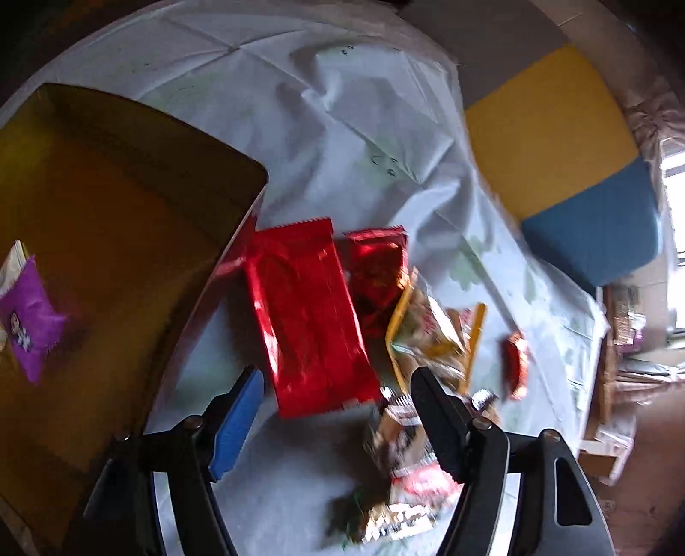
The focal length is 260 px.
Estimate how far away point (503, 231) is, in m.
0.267
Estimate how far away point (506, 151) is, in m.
0.549
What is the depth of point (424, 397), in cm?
9.7
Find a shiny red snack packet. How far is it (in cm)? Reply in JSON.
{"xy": [322, 371], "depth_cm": 13.7}
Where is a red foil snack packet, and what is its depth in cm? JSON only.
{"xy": [517, 344], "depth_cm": 23.6}
